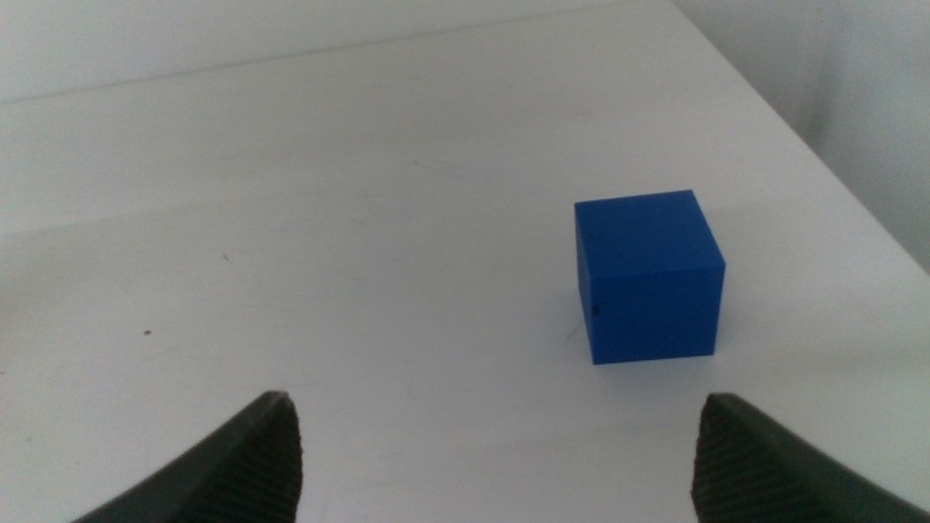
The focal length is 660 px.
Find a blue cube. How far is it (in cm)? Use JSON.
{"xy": [648, 276], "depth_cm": 24.9}
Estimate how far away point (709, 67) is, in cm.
48.2
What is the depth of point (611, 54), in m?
0.523
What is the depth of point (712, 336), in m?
0.269
